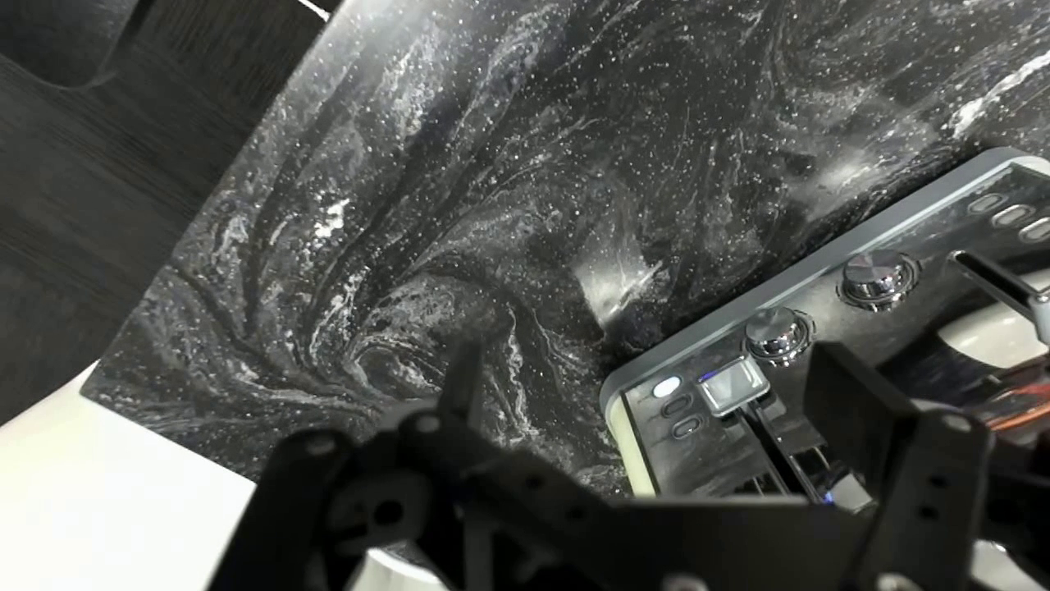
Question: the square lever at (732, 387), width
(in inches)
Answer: I'd estimate 1.2 inches.

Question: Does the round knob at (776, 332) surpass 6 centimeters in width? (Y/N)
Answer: N

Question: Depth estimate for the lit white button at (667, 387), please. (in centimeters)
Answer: Close to 34.8 centimeters.

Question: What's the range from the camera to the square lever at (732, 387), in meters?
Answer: Somewhere near 0.299 meters.

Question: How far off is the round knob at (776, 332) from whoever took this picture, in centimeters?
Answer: The depth is 31.3 centimeters.

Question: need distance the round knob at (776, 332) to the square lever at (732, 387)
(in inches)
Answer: Roughly 1.6 inches in a straight line.

